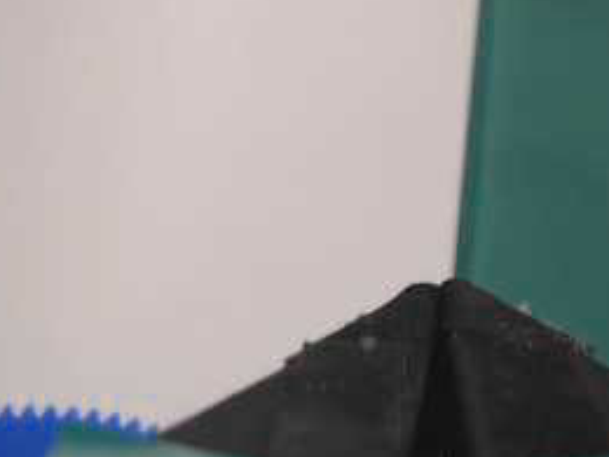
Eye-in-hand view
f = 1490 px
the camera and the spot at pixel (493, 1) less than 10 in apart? no
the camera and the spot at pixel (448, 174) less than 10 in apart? no
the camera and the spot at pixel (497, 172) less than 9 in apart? no
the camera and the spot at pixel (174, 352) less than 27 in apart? yes
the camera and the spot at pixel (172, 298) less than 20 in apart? yes
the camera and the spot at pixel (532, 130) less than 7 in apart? no
